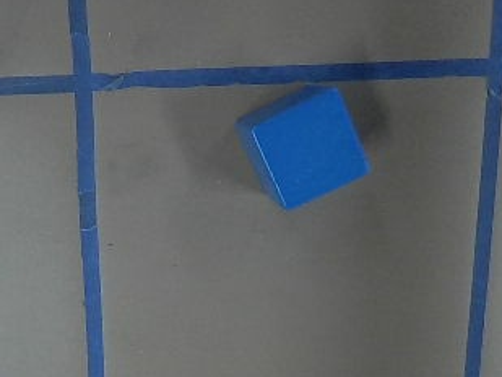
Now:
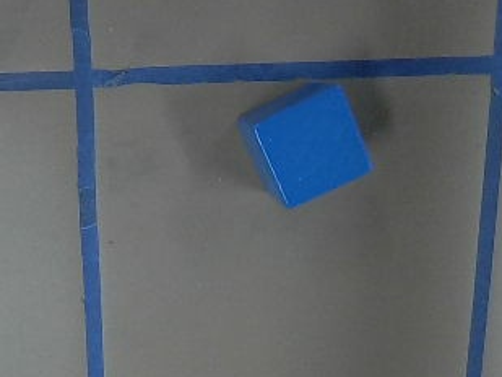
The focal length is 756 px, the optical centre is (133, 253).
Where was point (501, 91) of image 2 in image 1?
[497, 93]
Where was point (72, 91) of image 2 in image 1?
[71, 95]
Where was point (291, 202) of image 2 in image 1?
[289, 204]
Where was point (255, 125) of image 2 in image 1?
[254, 128]
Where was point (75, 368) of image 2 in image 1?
[76, 369]
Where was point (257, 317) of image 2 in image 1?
[256, 318]
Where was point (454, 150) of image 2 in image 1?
[450, 151]
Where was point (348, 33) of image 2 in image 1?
[345, 36]
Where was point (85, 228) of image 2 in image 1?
[85, 230]
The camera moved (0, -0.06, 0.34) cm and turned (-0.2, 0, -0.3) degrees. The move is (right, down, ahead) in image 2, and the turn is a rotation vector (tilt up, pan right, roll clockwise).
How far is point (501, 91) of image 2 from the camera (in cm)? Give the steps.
Same point in image 1: (497, 93)
Lens distortion: small
Corrected for the turn = (497, 93) rotated by (0.2, 0, 0.3) degrees = (498, 92)
Parallax in x = 498 − 501 = -3 px, too small to triangulate
Depth ≈ 43.4 cm
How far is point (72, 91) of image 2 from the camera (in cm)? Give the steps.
Same point in image 1: (71, 95)
Lens distortion: small
Corrected for the turn = (71, 95) rotated by (0.2, 0, 0.3) degrees = (72, 92)
Parallax in y = 92 − 91 = 1 px, too small to triangulate
Depth ≈ 42.4 cm
